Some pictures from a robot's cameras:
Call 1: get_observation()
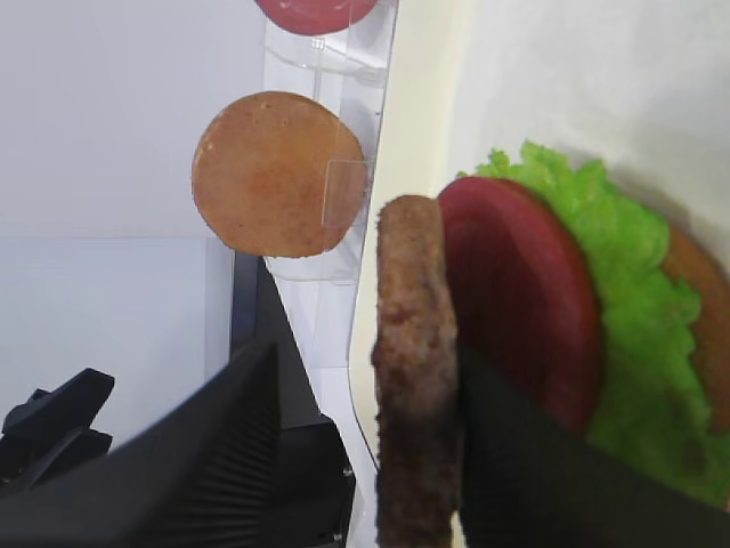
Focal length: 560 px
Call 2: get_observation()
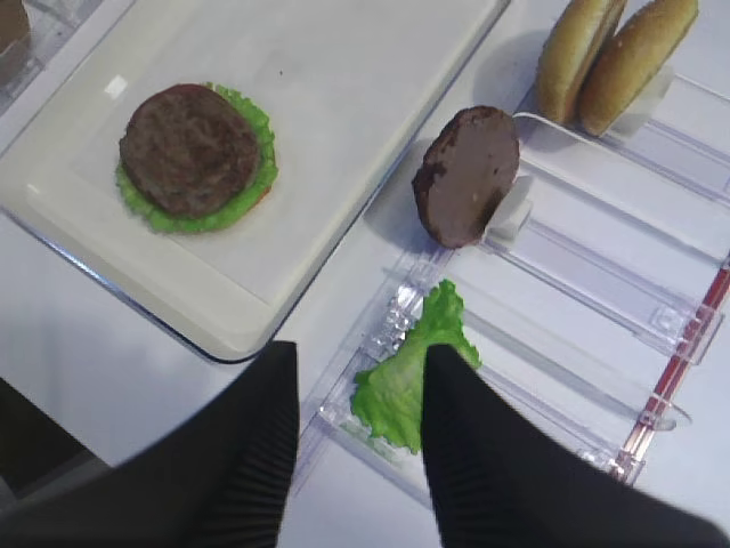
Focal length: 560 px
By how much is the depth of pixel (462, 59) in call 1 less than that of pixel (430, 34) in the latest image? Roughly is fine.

22 centimetres

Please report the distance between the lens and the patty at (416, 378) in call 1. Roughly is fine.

10 centimetres

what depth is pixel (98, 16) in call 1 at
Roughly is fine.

65 centimetres

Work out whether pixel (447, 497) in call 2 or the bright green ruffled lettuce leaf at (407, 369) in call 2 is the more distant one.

the bright green ruffled lettuce leaf at (407, 369) in call 2

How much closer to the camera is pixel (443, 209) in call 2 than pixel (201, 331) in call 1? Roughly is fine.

102 centimetres

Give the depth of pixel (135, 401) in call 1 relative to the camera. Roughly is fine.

137 centimetres

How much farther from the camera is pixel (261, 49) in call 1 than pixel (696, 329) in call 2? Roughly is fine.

36 centimetres

